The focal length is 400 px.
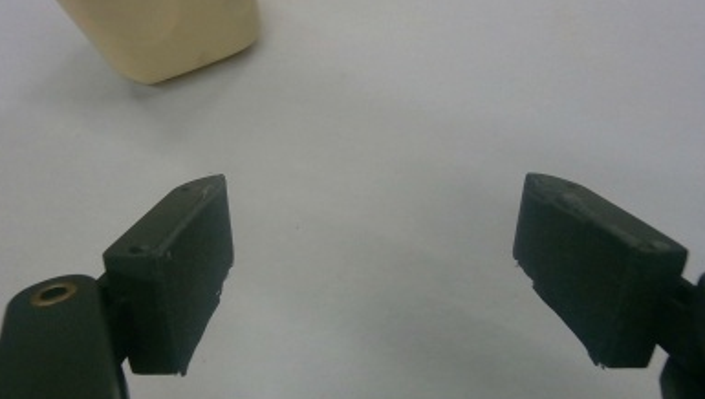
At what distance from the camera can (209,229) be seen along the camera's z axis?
0.09m

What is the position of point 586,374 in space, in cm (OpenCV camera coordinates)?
(7.8, 5.8, 13.2)

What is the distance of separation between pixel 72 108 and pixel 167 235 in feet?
0.60

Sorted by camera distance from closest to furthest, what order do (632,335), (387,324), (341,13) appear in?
1. (632,335)
2. (387,324)
3. (341,13)

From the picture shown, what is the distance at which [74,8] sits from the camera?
6.34 inches

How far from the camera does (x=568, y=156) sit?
173mm

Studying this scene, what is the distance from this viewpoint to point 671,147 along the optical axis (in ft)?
0.56

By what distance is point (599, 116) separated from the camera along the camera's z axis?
7.18 inches

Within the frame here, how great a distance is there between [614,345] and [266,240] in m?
0.12

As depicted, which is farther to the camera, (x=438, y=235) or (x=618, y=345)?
(x=438, y=235)

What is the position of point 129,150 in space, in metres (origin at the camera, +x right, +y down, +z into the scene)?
(-0.108, -0.023, 0.189)

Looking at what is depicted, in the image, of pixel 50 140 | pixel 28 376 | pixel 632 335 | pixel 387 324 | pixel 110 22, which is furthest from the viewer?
pixel 50 140

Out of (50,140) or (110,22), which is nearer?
(110,22)

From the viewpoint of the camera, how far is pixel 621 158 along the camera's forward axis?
6.73 inches

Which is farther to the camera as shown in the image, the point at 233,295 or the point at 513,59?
the point at 513,59

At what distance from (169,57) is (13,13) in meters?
0.15

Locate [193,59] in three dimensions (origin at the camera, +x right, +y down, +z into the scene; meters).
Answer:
(-0.080, -0.071, 0.198)

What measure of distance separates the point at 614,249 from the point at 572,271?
0.040ft

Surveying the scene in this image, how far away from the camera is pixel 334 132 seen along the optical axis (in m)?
0.19

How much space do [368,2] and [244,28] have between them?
0.08 m

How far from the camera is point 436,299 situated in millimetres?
147

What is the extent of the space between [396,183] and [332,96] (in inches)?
2.33

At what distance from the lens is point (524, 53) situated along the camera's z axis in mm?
204
